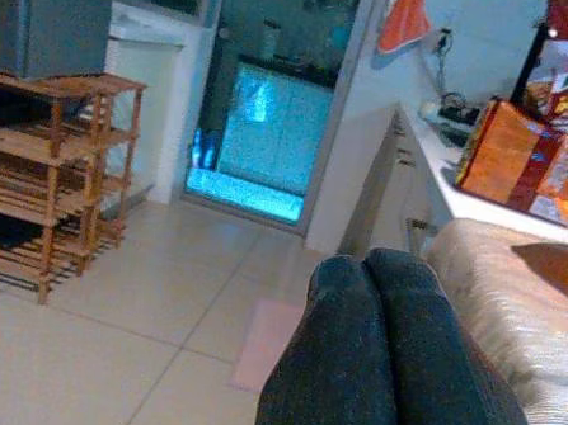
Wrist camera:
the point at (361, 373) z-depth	2 inches
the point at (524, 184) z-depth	23 inches
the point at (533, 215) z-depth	24 inches
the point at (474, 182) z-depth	24 inches
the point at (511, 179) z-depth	24 inches
